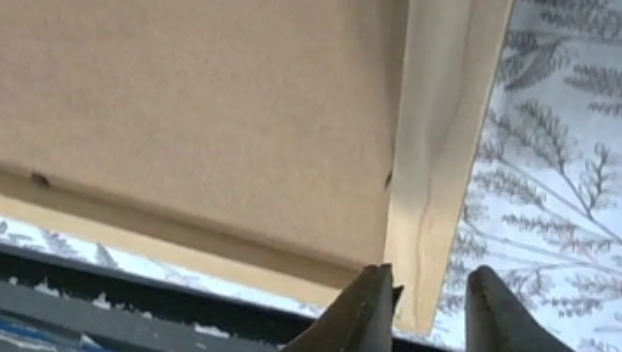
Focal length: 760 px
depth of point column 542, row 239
17.9 cm
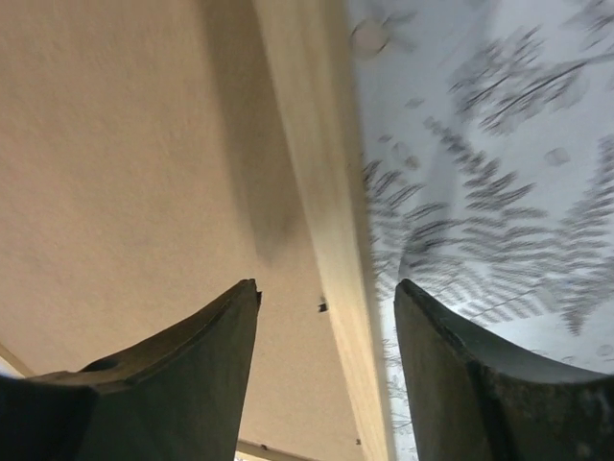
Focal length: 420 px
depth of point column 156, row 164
14.8 cm
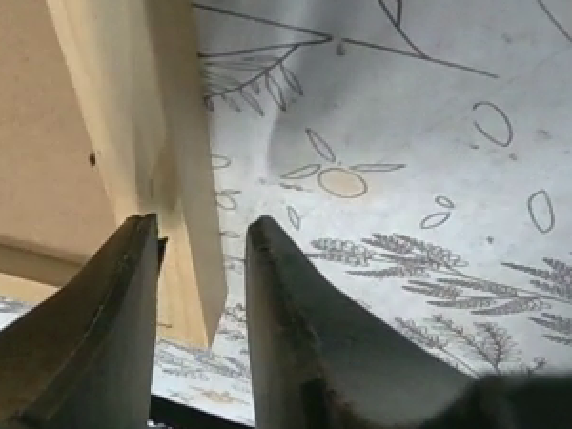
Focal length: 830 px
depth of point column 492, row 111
13.0 cm
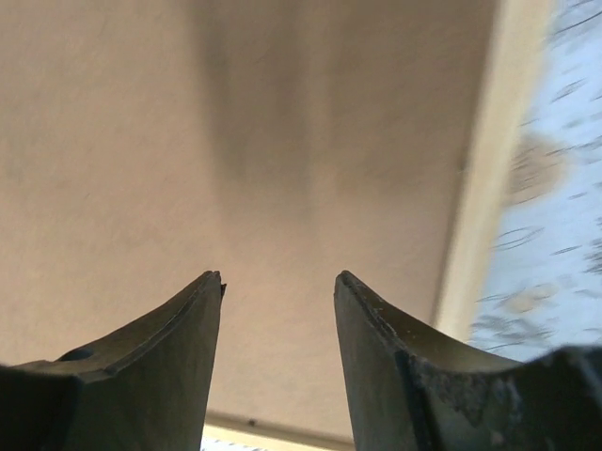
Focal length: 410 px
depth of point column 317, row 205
19.5 cm
